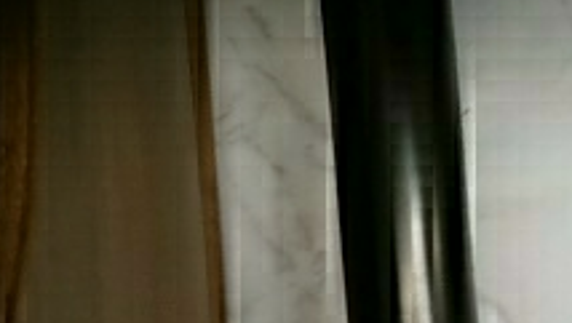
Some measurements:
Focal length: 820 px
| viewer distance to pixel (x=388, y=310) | 12 centimetres |
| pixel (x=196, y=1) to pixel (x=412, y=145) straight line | 10 centimetres |
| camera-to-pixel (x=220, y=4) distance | 22 centimetres |
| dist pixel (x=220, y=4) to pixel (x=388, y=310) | 12 centimetres |
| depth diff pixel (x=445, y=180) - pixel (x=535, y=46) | -8 centimetres |
